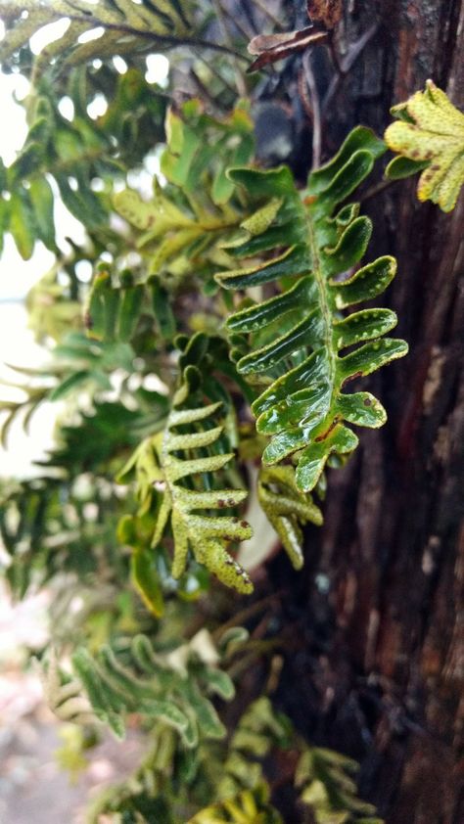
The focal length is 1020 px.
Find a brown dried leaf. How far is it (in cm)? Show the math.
Pixel: (282, 45)
Edges: (250, 53), (326, 31)
Size in the image = sqrt((326 - 250)^2 + (53 - 31)^2) = 79 px
True size: about 1.8 cm
Depth = focal length * true size / size in the image = 1020 * 1.8 / 79 = 23.2 cm
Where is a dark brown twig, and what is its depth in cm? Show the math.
Pixel: (314, 111)
Edges: (307, 52), (319, 165)
Size in the image = sqrt((319 - 307)^2 + (165 - 52)^2) = 114 px
True size: about 3.0 cm
Depth = focal length * true size / size in the image = 1020 * 3.0 / 114 = 26.8 cm
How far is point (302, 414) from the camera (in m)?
0.210
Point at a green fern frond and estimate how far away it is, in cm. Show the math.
Pixel: (312, 309)
Edges: (309, 488), (353, 130)
Size in the image = sqrt((353 - 309)^2 + (488 - 130)^2) = 361 px
True size: about 8.1 cm
Depth = focal length * true size / size in the image = 1020 * 8.1 / 361 = 22.9 cm
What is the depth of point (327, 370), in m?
0.217
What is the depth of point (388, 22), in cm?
25.3
